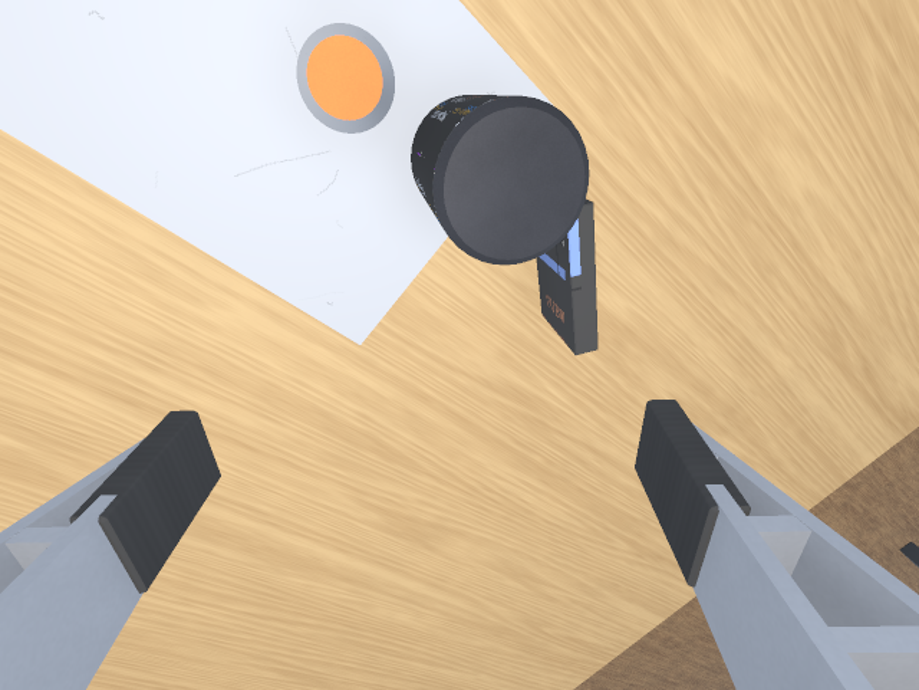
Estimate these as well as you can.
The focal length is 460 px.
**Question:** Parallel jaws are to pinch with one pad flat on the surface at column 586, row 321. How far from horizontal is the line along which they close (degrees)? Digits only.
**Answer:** 90

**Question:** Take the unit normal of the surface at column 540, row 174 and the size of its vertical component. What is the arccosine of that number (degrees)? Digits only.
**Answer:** 0

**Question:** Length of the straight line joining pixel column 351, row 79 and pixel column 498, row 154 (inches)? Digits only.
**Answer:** 3

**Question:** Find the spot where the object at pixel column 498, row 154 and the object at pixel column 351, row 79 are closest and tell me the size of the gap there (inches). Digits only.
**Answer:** 1

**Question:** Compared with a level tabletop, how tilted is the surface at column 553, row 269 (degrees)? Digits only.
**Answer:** 90

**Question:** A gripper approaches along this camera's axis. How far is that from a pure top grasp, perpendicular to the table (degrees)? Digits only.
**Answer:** 30

